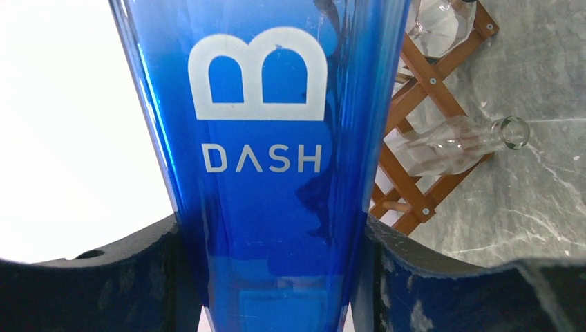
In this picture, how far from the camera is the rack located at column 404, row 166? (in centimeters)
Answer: 35.7 cm
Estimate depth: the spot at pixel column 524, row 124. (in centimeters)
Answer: 25.4 cm
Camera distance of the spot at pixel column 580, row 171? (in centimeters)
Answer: 25.8 cm
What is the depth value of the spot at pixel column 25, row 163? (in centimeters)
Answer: 53.7 cm
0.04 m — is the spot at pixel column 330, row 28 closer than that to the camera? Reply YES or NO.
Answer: NO
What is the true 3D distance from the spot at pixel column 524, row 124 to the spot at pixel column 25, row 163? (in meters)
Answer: 0.742 m
